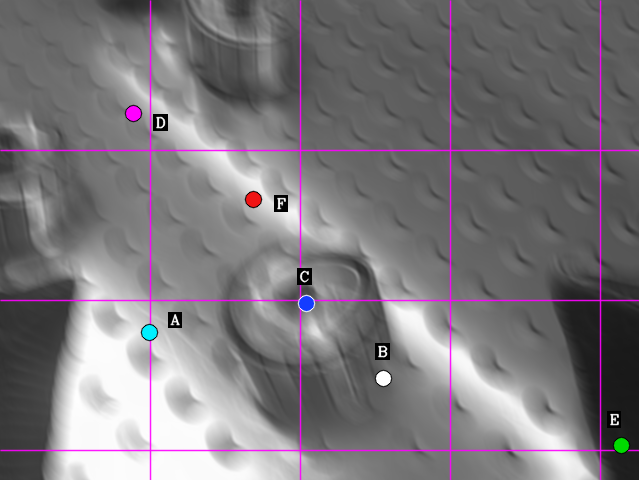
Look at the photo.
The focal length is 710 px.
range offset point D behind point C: 7.4 cm
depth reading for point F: 22.6 cm
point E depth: 9.1 cm
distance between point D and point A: 8.5 cm
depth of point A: 19.7 cm
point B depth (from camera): 17.6 cm
